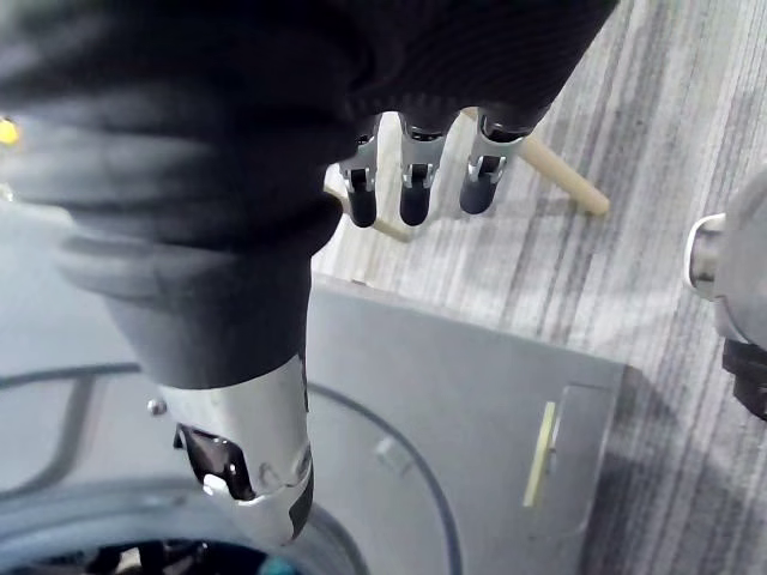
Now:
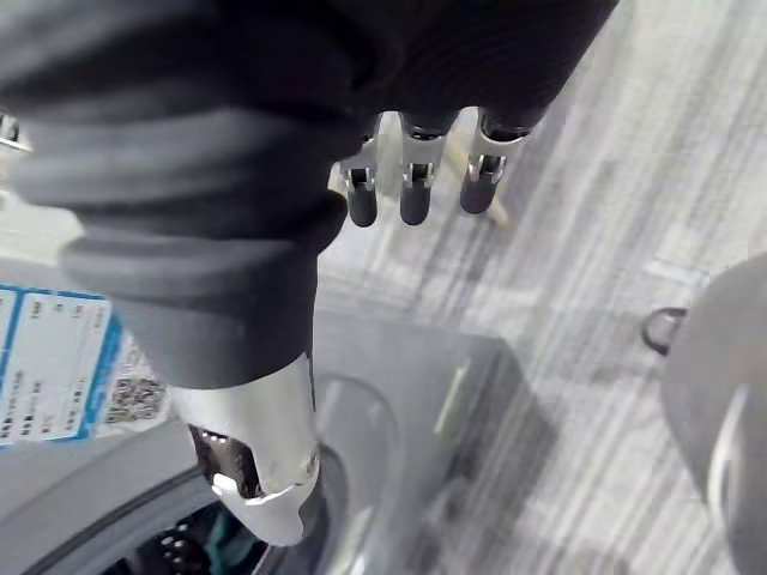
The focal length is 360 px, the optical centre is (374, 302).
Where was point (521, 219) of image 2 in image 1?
[629, 200]
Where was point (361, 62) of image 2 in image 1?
on the gripper
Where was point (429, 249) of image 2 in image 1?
[511, 265]
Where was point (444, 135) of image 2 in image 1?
on the gripper
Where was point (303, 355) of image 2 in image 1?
on the gripper
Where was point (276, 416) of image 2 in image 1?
on the gripper
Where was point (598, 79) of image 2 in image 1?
[697, 10]
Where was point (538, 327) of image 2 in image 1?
[689, 342]
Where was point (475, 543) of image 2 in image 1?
out of view
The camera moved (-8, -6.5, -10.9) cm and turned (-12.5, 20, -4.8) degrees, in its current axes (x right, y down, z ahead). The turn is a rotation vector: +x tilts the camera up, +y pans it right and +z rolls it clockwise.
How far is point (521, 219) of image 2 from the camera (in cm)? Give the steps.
Match in image 1: (629, 200)
Lens distortion: small
With the camera's turn undone = (629, 200) rotated by (12.5, -20, 4.8) degrees = (493, 149)
Disparity in y = 149 − 219 = -70 px
Pixels from centre = 149 − 302 = -153 px
Depth = (focal length × move down − pixels from centre × move ahead) / disparity = (360 × (-6.5) − (-153) × (-10.9)) / (-70) = (-2340 − 1667.7) / (-70) = -4007.7 / (-70) = 57.3 cm
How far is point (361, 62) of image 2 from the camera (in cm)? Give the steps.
Match in image 1: it moves with the camera, so can't triangulate
Depth ≈ 5.3 cm
